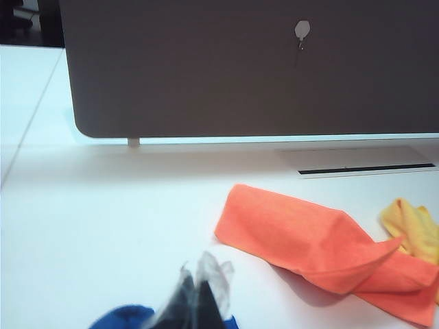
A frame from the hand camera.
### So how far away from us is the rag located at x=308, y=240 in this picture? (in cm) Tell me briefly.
Looking through the camera, the rag located at x=308, y=240 is about 38.4cm away.

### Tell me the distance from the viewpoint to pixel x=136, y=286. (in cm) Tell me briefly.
Relative to the camera, pixel x=136, y=286 sits at a depth of 36.8cm.

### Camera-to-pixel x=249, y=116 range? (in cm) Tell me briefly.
The camera sees pixel x=249, y=116 at a depth of 66.8cm.

